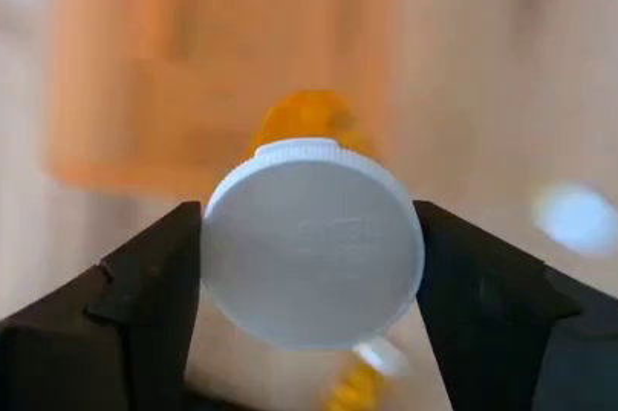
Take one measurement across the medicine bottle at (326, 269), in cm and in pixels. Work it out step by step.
Physical span ~ 4.2 cm
Endpoints: (248, 157), (373, 337)
Span in the image = sqrt((373 - 248)**2 + (337 - 157)**2) = 219 px
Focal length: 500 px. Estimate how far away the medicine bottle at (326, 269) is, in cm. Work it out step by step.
Distance = focal length * physical span / span in the image = 500 * 4.2 / 219 = 9.6 cm
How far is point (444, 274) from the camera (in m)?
0.09
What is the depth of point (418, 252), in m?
0.09
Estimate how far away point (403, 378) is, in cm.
30.1
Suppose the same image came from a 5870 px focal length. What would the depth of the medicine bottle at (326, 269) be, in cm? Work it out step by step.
Distance = focal length * physical span / span in the image = 5870 * 4.2 / 219 = 112.6 cm
